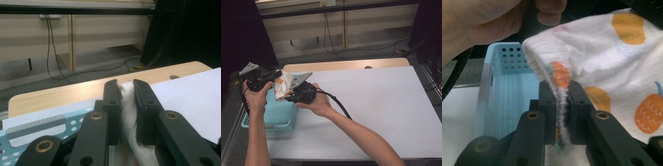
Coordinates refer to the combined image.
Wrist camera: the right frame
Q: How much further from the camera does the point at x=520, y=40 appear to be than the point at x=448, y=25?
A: The gap is 0.037m.
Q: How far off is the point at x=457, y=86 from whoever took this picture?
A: Depth: 1.116m.
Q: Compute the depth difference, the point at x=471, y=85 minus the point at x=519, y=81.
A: Around 0.794m deeper.
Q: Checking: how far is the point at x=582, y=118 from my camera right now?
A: It's 0.077m away.
